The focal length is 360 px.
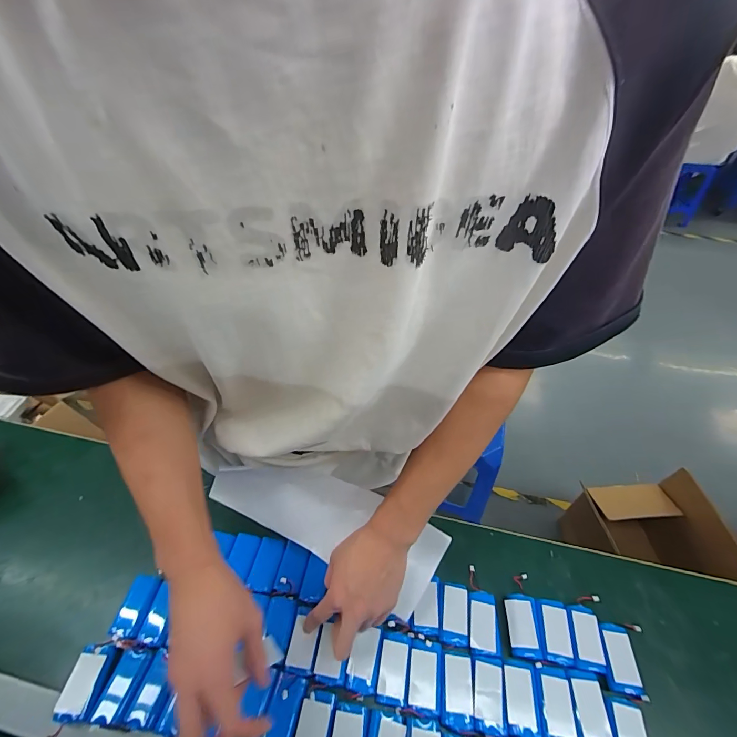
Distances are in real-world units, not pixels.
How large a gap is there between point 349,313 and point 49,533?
0.609m

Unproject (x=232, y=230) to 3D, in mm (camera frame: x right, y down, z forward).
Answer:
(-73, -74, 195)

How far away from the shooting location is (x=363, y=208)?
197 millimetres

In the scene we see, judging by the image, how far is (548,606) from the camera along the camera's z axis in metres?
0.471

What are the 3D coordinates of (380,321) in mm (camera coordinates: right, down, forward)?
(8, -32, 246)

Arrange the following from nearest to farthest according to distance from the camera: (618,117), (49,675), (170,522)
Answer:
1. (618,117)
2. (170,522)
3. (49,675)

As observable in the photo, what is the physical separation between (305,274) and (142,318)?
0.141m

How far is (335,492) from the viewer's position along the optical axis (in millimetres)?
465

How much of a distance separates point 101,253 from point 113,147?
0.205 ft

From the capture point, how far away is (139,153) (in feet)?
0.546

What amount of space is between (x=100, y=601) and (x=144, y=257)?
51.1 cm

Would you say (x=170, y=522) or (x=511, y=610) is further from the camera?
(x=511, y=610)

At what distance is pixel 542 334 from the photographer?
0.997ft

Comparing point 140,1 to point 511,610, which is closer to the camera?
point 140,1

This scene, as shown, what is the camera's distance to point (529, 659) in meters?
0.431

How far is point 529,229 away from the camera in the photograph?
0.223 meters

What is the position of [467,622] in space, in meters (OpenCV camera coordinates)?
(0.124, 0.321, 0.459)

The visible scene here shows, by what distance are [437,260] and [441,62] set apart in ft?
0.342

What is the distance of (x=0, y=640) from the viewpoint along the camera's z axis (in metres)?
0.445

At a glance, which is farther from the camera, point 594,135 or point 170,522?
point 170,522

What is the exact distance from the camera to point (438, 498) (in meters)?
0.393

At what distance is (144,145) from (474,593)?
56.3 cm

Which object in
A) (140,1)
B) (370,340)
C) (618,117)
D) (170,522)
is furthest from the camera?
(170,522)
